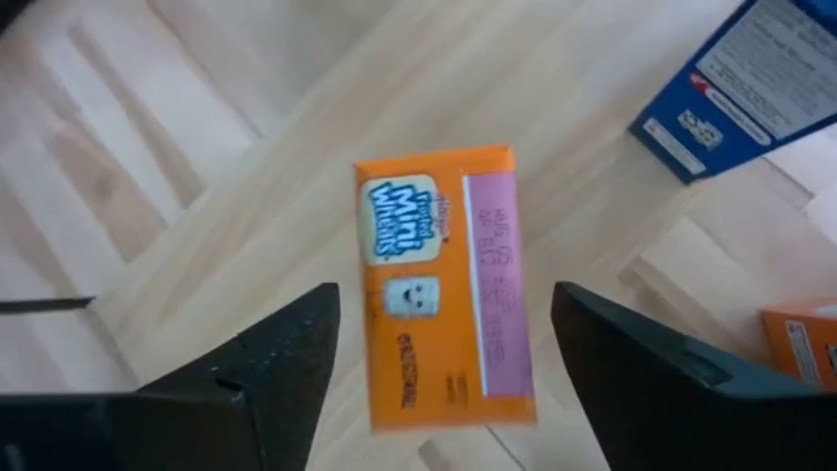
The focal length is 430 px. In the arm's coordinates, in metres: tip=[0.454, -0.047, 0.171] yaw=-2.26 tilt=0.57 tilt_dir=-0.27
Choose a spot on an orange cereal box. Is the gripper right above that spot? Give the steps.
Orange cereal box: pixel (449, 359)
Going straight down, the gripper lands at: (457, 307)
Error right in the image ≈ -0.002 m
Error up in the image ≈ -0.013 m
Image right, in the arm's axes = (cos(yaw), sin(yaw)) = (cos(-2.26), sin(-2.26)) = (-0.636, -0.772)
Image up, in the arm's axes = (-sin(yaw), cos(yaw)) = (0.772, -0.636)
Move = error right × image right + error up × image up = -0.002 × (-0.636, -0.772) + (-0.013) × (0.772, -0.636) = (-0.009, 0.010) m
New position = tip + move = (0.454, -0.047) + (-0.009, 0.010) = (0.445, -0.037) m
Length of the move = √((-0.009)² + 0.010²) = 0.013 m
Lined up (within 0.02 m)? 0.013 < 0.02, so yes
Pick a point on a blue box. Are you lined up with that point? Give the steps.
Blue box: pixel (748, 98)
Going straight down, the gripper lands at: (457, 307)
Error right in the image ≈ 0.088 m
Error up in the image ≈ 0.066 m
Image right, in the arm's axes = (cos(yaw), sin(yaw)) = (cos(-2.26), sin(-2.26)) = (-0.636, -0.772)
Image up, in the arm's axes = (-sin(yaw), cos(yaw)) = (0.772, -0.636)
Move = error right × image right + error up × image up = 0.088 × (-0.636, -0.772) + 0.066 × (0.772, -0.636) = (-0.005, -0.110) m
New position = tip + move = (0.454, -0.047) + (-0.005, -0.110) = (0.449, -0.157) m
Length of the move = √((-0.005)² + (-0.110)²) = 0.110 m
Lined up (within 0.02 m)? 0.110 ≥ 0.02, so no
